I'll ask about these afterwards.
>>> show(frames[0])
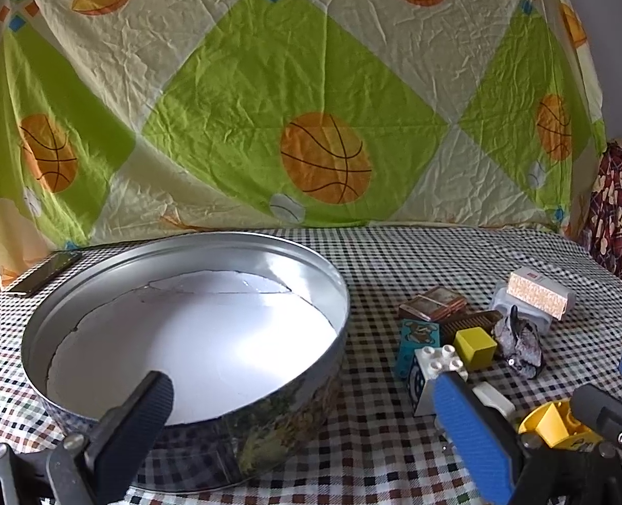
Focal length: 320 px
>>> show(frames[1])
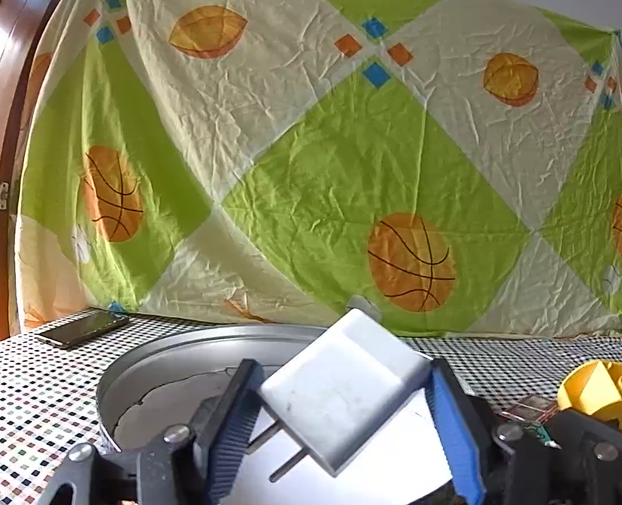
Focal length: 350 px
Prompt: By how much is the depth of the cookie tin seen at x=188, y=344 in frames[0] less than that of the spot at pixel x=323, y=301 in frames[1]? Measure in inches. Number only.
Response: 12.2

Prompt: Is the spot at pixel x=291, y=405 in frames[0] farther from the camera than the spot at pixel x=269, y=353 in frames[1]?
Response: no

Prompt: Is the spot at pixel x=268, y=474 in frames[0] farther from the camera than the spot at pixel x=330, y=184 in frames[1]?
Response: no

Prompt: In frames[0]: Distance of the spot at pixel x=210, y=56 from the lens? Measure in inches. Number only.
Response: 16.3

